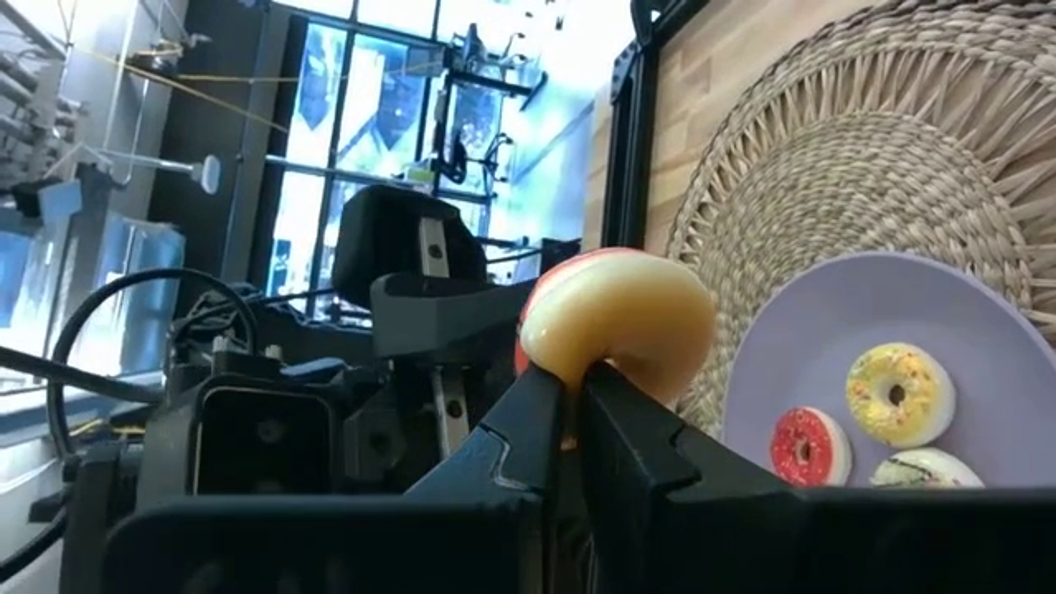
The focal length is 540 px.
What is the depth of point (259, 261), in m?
3.842
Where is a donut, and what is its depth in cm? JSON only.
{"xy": [900, 386], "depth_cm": 25.7}
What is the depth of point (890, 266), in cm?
26.1
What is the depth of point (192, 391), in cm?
15.6
